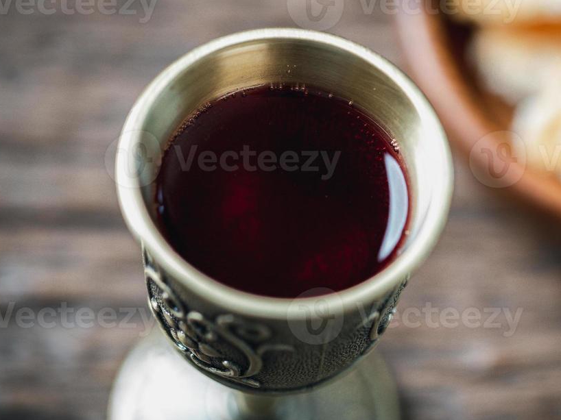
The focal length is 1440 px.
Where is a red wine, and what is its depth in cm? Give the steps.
Position in the image: (282, 194)
Edges: (158, 177), (409, 205)
Apparent size = sqrt((409 - 158)^2 + (205 - 177)^2) = 253 px
True size: about 4.0 cm
Distance from the camera = focal length * true size / apparent size = 1440 * 4.0 / 253 = 22.8 cm
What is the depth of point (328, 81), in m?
0.226
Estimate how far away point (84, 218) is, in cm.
29.8
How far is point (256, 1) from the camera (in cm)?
31.9
